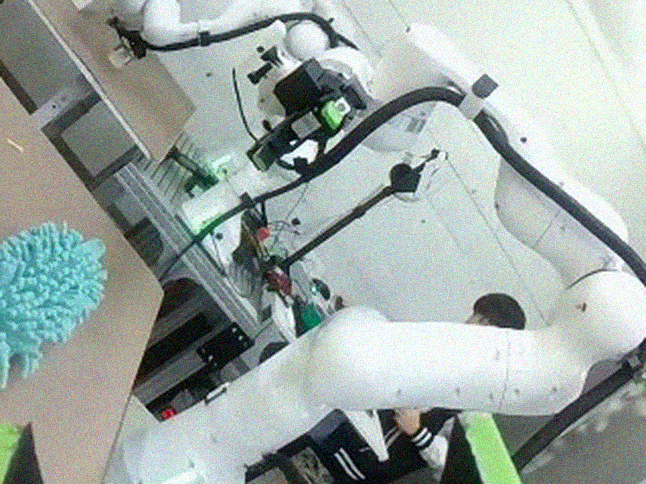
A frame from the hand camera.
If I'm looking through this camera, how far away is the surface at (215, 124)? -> 3.16 m or so.
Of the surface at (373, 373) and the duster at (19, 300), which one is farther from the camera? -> The surface at (373, 373) sits farther back.
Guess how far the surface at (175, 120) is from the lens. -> About 2.38 m.
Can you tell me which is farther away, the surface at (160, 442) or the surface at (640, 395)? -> The surface at (640, 395) is farther.
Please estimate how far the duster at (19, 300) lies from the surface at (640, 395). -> roughly 2.66 m
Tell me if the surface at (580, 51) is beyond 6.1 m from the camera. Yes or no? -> No
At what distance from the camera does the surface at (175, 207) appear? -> It's 1.97 m away.
